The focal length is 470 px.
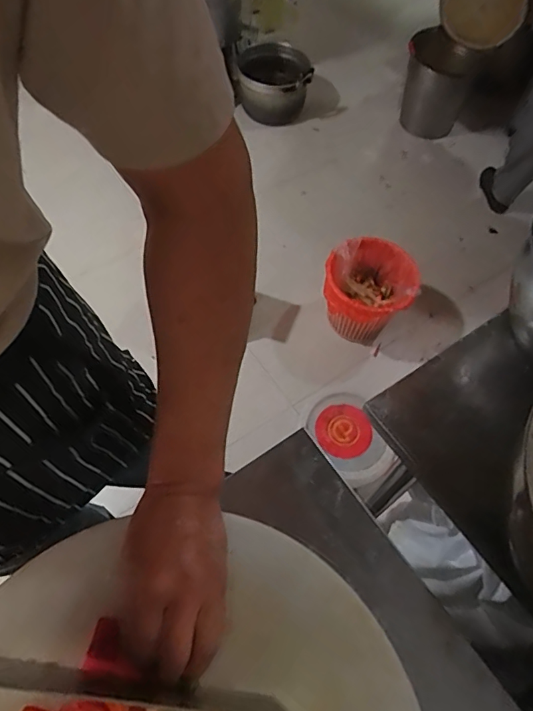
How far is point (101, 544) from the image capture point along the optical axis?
0.396 m

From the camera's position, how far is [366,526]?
1.383 feet

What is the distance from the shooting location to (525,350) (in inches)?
23.38

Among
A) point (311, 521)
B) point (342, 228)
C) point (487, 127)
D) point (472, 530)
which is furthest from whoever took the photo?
point (487, 127)

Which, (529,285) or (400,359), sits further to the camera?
(400,359)

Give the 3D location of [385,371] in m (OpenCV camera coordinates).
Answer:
(0.386, 0.053, 1.518)

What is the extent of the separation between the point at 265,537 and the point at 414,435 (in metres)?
0.245

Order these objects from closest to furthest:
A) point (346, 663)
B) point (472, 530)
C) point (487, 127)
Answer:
point (346, 663), point (472, 530), point (487, 127)

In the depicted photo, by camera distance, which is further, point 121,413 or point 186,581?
point 121,413

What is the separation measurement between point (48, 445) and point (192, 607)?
0.192 metres

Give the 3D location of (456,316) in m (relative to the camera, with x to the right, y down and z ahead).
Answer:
(0.612, -0.126, 1.512)

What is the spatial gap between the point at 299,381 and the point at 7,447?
1.061 m

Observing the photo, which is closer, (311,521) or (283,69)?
(311,521)

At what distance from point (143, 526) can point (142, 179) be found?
9.41 inches

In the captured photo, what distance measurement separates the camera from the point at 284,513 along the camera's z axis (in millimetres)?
424

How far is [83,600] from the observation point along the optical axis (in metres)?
0.382

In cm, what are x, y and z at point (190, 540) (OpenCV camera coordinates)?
(-5.4, 13.3, 33.6)

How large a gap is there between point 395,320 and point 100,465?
48.56 inches

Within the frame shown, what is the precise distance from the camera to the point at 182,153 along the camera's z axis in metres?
0.265

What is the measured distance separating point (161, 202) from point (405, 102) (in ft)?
5.883

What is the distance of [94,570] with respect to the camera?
391 mm

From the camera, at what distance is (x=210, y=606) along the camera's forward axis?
0.329m

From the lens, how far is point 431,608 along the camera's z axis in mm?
388
